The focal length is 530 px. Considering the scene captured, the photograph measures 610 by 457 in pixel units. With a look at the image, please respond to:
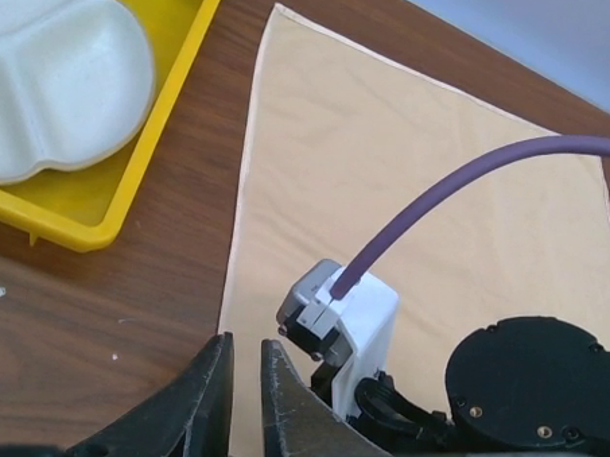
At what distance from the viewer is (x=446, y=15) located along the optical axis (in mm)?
725

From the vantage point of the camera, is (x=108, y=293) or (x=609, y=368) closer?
(x=609, y=368)

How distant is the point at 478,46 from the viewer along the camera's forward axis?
0.702 metres

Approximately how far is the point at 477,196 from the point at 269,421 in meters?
0.540

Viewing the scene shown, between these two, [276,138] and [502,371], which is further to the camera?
[276,138]

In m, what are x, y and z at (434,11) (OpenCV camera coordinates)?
(0.169, -0.284, 0.720)

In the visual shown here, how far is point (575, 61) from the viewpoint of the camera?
2.503 ft

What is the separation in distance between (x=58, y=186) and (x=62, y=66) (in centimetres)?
8.7

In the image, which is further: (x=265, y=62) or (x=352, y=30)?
(x=352, y=30)

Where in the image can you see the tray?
(93,216)

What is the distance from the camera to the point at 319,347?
0.782ft

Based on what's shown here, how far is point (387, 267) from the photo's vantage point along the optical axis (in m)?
0.493

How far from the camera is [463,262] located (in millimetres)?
540

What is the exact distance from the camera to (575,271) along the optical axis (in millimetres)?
616

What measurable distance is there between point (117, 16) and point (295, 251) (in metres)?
0.235

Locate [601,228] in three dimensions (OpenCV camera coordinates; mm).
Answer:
(368, 1, 671)

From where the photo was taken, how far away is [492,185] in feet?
1.989

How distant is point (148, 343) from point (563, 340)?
0.275m
